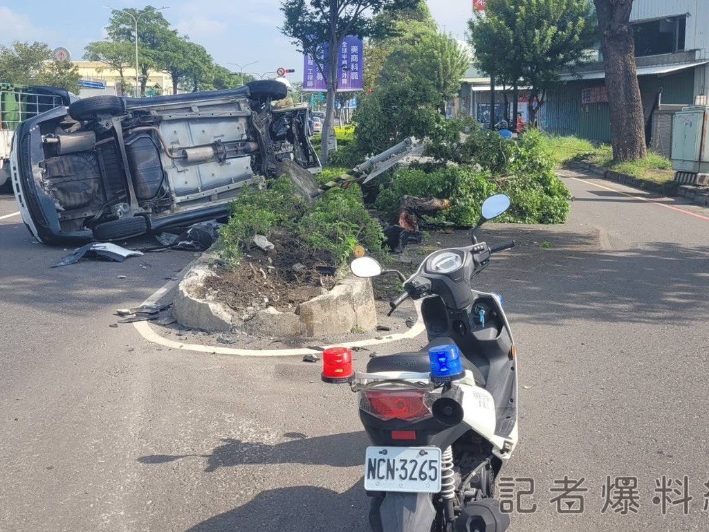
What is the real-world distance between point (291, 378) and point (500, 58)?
36010 mm

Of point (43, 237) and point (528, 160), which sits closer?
point (43, 237)

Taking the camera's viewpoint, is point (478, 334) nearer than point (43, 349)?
Yes

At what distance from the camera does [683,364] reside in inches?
253

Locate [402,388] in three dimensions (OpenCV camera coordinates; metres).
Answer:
(0.18, 0.47, 3.18)

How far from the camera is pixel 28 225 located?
1168 centimetres

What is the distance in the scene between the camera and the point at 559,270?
10.1 m

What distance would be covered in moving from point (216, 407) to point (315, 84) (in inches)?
1544

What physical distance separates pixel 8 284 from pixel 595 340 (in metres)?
6.29

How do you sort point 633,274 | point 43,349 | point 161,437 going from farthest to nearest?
point 633,274, point 43,349, point 161,437

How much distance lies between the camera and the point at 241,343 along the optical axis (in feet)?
22.5

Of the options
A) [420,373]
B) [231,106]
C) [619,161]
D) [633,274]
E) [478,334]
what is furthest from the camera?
[619,161]

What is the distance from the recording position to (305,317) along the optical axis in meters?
6.97

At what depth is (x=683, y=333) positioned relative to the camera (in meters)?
7.33

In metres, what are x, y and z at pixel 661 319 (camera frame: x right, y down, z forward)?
(2.86, 0.50, 7.82)

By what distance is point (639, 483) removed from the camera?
4.38 m

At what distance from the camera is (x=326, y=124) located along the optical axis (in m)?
27.5

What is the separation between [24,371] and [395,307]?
3.66 m

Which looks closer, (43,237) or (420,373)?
(420,373)

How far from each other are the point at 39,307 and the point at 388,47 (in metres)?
64.1

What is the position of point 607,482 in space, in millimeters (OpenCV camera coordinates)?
(1325, 1134, 4398)

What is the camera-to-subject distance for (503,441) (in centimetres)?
370

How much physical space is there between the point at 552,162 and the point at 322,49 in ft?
52.4
